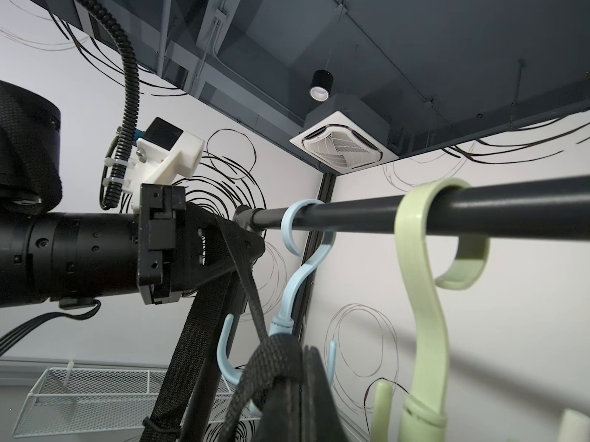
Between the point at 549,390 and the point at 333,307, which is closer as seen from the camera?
the point at 549,390

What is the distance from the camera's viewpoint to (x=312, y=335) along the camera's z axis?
643mm

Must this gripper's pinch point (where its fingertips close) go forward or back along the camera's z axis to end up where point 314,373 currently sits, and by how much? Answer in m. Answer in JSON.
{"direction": "back", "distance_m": 0.019}

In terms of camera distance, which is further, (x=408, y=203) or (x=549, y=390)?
(x=549, y=390)

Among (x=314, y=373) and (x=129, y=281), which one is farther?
(x=129, y=281)

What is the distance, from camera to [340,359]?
549mm

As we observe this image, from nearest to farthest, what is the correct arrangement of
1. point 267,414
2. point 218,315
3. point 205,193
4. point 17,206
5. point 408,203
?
1. point 267,414
2. point 408,203
3. point 17,206
4. point 218,315
5. point 205,193

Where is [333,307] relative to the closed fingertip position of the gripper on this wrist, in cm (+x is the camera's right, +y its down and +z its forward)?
(9.4, 14.8, 51.1)

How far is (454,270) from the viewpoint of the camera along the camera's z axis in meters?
0.10

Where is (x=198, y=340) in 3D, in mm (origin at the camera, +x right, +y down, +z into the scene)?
(-85, 99, 221)

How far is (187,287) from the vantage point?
0.18 metres

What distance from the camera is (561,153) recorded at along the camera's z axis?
1.072ft

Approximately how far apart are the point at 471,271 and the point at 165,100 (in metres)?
0.62

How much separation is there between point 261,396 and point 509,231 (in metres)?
0.10

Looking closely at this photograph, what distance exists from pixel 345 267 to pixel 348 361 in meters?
0.19

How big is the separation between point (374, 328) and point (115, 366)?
0.50m

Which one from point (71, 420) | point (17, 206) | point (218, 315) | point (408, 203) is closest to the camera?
point (408, 203)

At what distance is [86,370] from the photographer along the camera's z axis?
0.44 m

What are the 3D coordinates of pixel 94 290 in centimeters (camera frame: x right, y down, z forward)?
(-13.2, 4.3, 16.6)

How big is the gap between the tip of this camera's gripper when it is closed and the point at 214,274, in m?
0.12

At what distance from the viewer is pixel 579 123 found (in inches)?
12.62

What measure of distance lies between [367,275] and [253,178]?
354 mm

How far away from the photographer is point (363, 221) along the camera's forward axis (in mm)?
138

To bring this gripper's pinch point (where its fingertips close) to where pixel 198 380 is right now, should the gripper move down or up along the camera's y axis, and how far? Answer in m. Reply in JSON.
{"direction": "down", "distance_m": 0.086}

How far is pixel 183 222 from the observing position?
0.627 ft

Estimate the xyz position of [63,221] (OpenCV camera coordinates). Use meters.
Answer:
(-0.149, 0.000, 0.162)

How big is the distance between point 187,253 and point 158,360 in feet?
1.51
